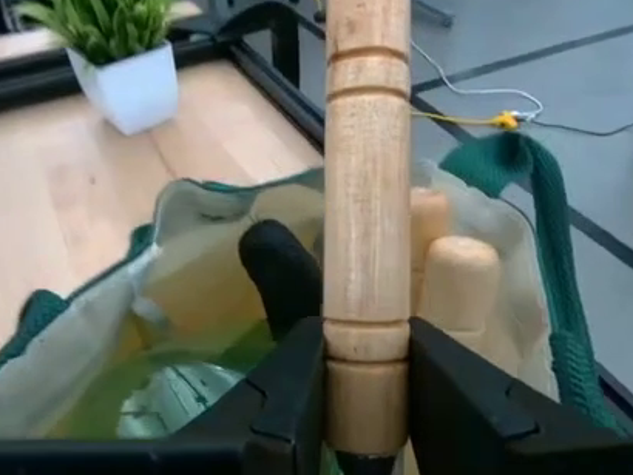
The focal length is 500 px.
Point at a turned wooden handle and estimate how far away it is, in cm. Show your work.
Position in the image: (366, 127)
Endpoints: (326, 212), (408, 212)
Size in pixels = 408 - 326 = 82 px
Physical size: about 1.5 cm
Distance from the camera = focal length * physical size / size in pixels = 500 * 1.5 / 82 = 9.1 cm
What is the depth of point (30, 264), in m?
0.331
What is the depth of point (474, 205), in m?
0.151
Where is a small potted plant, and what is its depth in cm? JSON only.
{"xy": [107, 14], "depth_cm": 36.3}
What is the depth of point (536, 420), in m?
0.061
